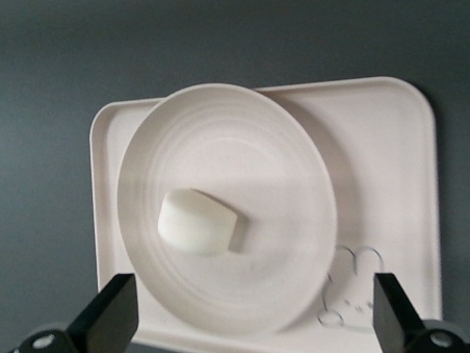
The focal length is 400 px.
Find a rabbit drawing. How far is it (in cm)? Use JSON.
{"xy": [348, 288], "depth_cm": 29.4}
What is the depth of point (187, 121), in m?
0.346
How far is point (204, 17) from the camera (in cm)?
34.1
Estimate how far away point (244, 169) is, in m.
0.324
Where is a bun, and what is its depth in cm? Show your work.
Position in the image: (200, 221)
Edge pixels: (160, 212), (233, 235)
Size in the image = √((233 − 160)² + (235 − 212)²) = 77 px
Physical size ≈ 6.2 cm
Depth = focal length × physical size / size in the image = 400 × 6.2 / 77 = 32.2 cm
